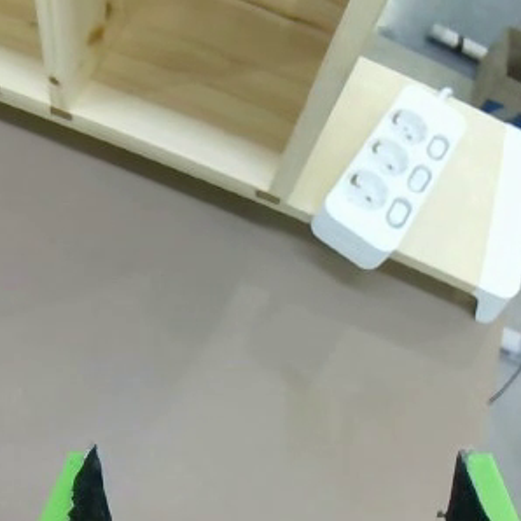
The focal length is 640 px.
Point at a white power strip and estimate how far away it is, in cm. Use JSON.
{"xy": [369, 207], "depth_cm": 49.5}
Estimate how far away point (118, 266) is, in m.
0.54
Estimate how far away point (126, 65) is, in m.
0.53
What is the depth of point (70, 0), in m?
0.41
